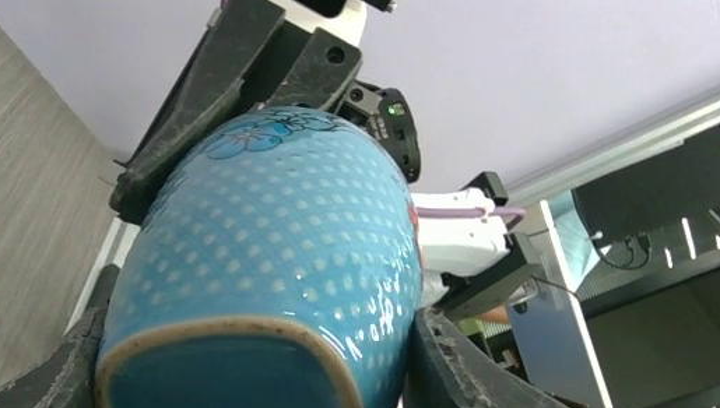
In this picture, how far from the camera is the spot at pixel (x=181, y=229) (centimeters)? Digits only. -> 12.1
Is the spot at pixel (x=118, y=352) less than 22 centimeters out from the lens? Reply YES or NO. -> YES
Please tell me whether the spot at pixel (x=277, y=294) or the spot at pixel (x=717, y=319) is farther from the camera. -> spot at pixel (x=717, y=319)
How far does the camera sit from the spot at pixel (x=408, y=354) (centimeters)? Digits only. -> 12.3
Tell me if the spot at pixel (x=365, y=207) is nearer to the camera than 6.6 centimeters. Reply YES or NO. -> NO
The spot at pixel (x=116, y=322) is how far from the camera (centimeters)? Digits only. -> 10.5
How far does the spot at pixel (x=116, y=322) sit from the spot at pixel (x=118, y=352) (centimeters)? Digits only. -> 0.9
